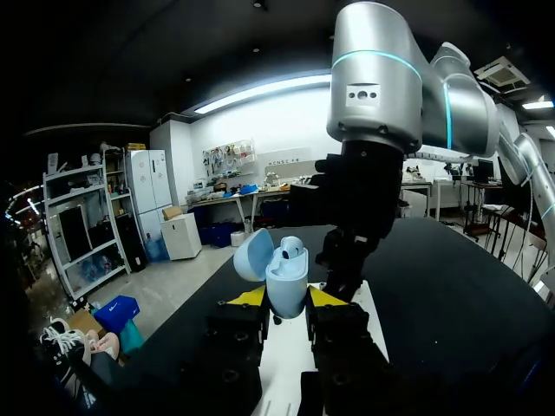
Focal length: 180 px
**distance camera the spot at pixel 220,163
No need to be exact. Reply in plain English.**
The z-distance from the camera to the spot at pixel 220,163 is 3.3m.

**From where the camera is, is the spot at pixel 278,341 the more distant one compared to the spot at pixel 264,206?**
No.

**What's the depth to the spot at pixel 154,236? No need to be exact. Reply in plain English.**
Seen from the camera, the spot at pixel 154,236 lies at a depth of 2.4m.

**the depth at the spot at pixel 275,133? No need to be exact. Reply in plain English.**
The spot at pixel 275,133 has a depth from the camera of 3.0m.

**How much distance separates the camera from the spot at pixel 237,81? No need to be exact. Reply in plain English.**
Along the camera's viewing axis, the spot at pixel 237,81 is 2.4m out.

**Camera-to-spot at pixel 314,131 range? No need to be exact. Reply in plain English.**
Looking through the camera, the spot at pixel 314,131 is about 2.8m away.

